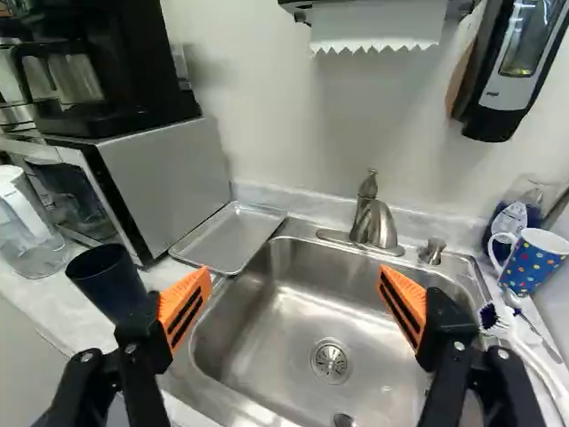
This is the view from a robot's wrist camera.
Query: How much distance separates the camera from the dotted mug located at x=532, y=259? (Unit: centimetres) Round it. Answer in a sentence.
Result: Its depth is about 43 centimeters.
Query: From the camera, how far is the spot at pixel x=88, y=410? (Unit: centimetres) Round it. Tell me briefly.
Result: 8 centimeters from the camera.
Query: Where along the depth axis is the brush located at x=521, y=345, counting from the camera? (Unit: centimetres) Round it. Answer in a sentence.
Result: It's 37 centimeters away.
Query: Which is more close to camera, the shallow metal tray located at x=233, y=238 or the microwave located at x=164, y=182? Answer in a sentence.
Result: The microwave is closest.
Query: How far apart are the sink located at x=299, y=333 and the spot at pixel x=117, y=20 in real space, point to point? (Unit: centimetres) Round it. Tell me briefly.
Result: Roughly 85 centimeters in a straight line.
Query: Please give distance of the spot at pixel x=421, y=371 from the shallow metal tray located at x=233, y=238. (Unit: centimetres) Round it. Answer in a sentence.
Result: The distance is about 62 centimeters.
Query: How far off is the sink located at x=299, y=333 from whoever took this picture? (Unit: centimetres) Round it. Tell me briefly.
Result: 63 centimeters.
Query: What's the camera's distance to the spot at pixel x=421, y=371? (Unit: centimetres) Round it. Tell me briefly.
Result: Somewhere near 53 centimeters.
